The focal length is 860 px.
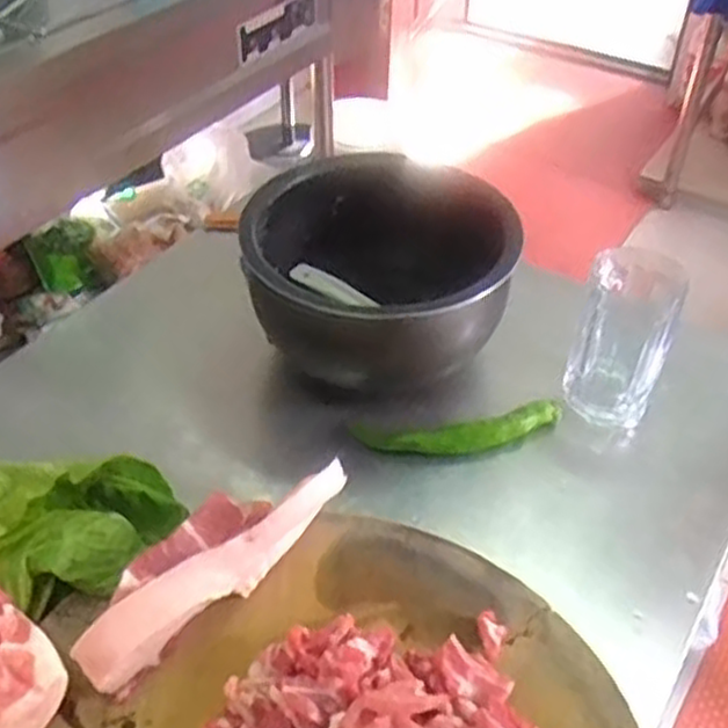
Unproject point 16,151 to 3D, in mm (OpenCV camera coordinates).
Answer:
(-922, -565, 2301)

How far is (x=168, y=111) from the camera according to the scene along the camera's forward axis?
2.244m

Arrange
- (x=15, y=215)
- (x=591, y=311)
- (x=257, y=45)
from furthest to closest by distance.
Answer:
(x=15, y=215)
(x=257, y=45)
(x=591, y=311)

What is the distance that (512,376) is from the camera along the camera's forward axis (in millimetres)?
784

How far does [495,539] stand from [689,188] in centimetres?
168.8

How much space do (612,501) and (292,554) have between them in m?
0.269

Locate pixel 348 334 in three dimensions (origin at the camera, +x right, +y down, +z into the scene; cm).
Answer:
(-1.2, -2.3, 68.2)

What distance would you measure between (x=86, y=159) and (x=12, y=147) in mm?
187

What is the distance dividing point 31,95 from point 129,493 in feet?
6.188

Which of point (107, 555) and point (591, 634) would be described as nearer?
point (107, 555)

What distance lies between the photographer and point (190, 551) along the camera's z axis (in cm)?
53.1

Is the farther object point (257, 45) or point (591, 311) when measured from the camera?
point (257, 45)

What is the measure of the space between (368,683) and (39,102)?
207.5cm

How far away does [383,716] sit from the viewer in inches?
18.41

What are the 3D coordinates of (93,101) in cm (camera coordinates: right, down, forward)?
(-68.9, -66.9, 220.7)

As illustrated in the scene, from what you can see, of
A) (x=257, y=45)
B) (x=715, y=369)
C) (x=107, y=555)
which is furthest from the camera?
(x=257, y=45)

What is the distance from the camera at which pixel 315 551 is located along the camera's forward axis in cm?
57.4

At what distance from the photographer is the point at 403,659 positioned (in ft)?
1.702

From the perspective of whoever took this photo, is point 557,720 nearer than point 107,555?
Yes

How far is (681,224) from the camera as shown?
2.444 meters

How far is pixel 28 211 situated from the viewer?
2.442 metres

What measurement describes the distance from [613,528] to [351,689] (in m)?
0.299

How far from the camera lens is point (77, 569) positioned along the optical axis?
535 mm
